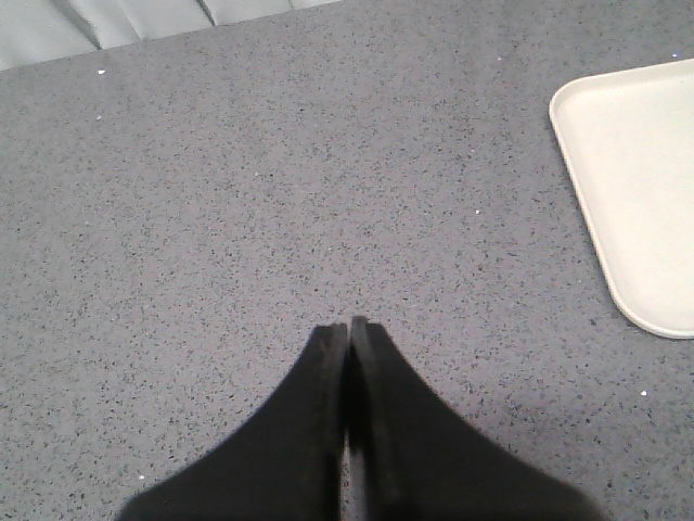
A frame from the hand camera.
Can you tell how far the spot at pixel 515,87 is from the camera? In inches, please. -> 17.9 inches.
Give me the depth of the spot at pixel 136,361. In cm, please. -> 38.2 centimetres.
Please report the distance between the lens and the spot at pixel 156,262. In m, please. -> 0.428 metres.
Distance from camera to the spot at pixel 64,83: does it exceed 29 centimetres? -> Yes.
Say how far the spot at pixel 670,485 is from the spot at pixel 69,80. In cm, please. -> 64.9 centimetres.
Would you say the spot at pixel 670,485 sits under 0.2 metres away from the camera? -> No.
